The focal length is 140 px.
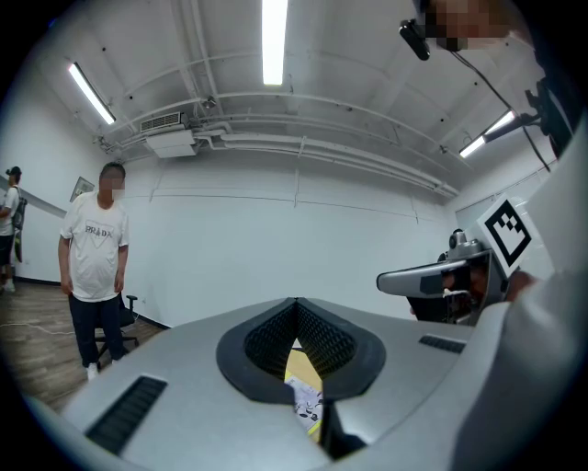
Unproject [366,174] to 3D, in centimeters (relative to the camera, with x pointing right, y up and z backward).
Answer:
(136.4, 111.2, -237.8)

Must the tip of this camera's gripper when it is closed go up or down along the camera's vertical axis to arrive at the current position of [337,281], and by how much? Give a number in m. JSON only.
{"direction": "down", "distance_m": 0.622}

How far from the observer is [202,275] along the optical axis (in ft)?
5.360

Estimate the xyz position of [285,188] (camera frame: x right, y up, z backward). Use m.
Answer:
(-0.145, 0.682, -2.077)

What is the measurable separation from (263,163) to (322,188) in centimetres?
106.1

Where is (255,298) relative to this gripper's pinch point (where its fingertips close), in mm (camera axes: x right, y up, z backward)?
(-507, -797, -1546)

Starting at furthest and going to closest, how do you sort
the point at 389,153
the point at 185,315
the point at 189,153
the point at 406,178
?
the point at 389,153, the point at 406,178, the point at 189,153, the point at 185,315

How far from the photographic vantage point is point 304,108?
1928mm

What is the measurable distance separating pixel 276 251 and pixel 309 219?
0.658 meters

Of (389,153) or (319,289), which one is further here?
(389,153)

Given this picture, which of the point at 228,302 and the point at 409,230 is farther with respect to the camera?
the point at 409,230

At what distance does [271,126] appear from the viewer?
2.174 meters

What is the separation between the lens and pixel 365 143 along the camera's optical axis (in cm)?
242.7

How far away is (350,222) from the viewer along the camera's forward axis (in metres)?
2.063

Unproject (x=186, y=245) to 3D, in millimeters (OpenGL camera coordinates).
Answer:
(-1540, -182, -1697)

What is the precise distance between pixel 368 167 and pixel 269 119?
173.3 cm

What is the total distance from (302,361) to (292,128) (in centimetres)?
302.0

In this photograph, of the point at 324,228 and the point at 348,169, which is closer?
the point at 324,228

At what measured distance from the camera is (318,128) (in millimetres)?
2254

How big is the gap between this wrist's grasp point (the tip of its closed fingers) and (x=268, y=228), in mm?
1821

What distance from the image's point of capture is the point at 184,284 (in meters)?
1.566

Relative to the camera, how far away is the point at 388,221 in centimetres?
217.4

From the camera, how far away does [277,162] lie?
218.8 centimetres

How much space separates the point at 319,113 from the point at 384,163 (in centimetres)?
143.9

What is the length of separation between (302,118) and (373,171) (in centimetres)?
140.3

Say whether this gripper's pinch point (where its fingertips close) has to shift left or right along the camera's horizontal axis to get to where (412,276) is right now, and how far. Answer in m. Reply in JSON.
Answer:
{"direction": "right", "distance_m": 0.110}

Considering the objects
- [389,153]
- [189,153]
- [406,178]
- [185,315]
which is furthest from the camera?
[389,153]
